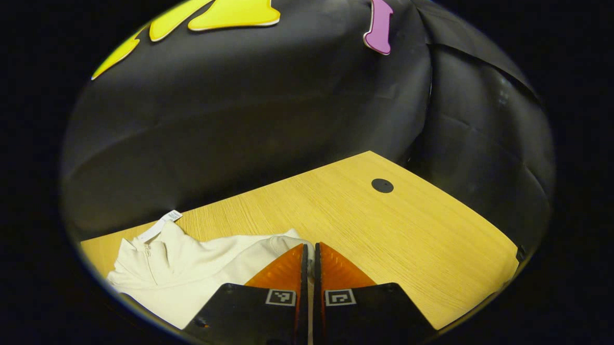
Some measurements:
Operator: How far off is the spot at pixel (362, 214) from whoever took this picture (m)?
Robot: The spot at pixel (362, 214) sits about 0.265 m away.
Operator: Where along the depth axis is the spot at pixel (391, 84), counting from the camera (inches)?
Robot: Looks like 15.2 in.
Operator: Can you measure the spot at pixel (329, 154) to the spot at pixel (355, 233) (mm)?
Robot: Roughly 232 mm in a straight line.
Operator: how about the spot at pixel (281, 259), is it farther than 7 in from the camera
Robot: no
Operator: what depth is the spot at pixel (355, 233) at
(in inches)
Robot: 9.1 in from the camera.
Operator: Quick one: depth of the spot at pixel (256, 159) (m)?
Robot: 0.289 m or so.
